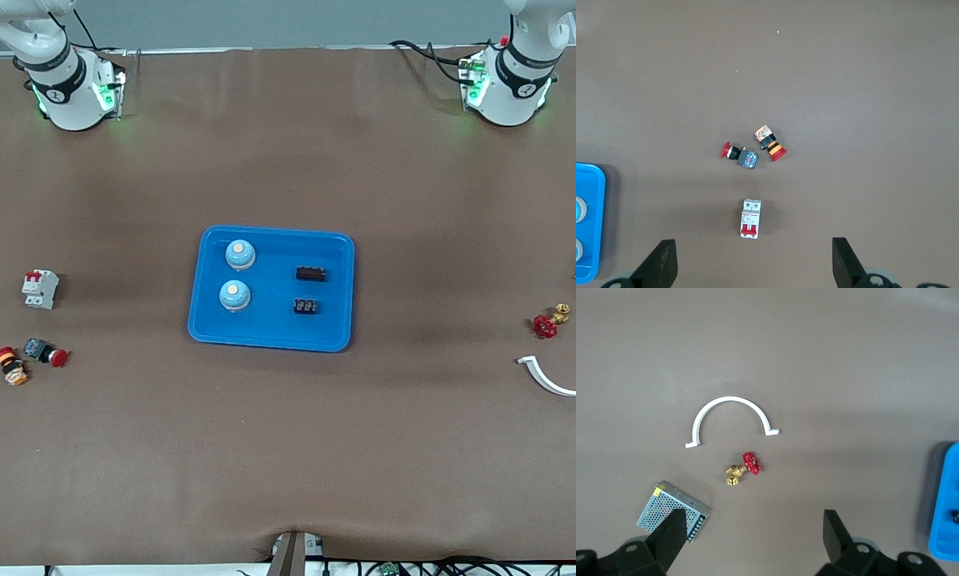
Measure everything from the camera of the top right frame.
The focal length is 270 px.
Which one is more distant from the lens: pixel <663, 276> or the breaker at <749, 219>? the breaker at <749, 219>
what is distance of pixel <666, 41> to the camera approx. 0.608 m
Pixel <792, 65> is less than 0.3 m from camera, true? no
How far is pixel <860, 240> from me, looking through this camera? approx. 0.595 m
